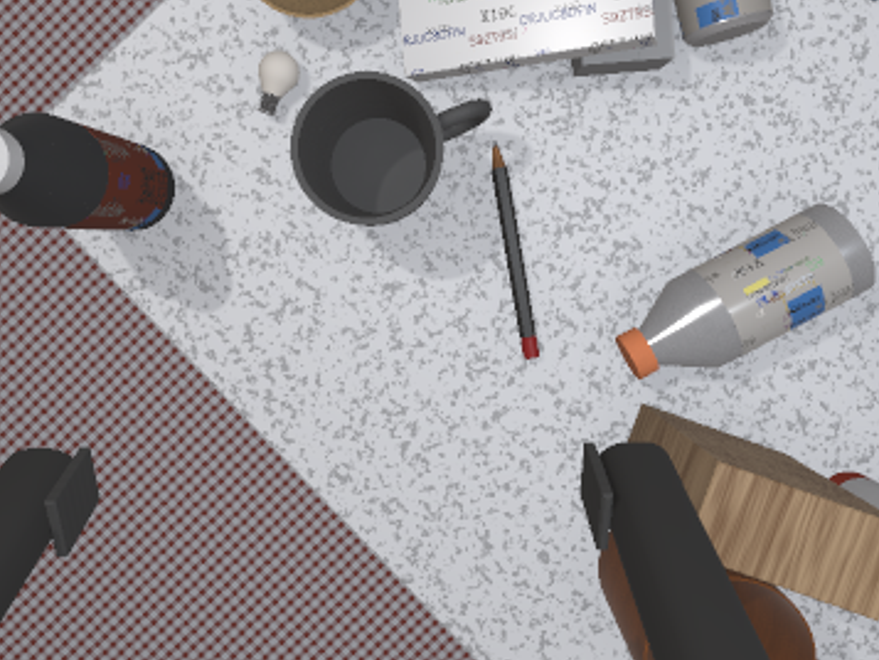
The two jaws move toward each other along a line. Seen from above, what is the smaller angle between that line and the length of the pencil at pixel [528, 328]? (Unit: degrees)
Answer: ~80°
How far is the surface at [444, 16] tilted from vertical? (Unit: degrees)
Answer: ~71°
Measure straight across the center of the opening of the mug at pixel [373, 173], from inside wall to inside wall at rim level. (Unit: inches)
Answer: ~2.9 inches
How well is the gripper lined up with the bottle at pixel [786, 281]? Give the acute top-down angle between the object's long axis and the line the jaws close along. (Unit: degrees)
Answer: ~27°
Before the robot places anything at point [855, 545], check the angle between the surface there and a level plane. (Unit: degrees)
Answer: ~0°
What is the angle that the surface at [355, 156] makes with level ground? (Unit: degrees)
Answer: ~0°
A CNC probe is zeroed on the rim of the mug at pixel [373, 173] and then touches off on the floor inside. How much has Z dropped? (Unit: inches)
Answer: ~3.7 inches
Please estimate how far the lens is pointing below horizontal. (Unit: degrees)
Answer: ~84°
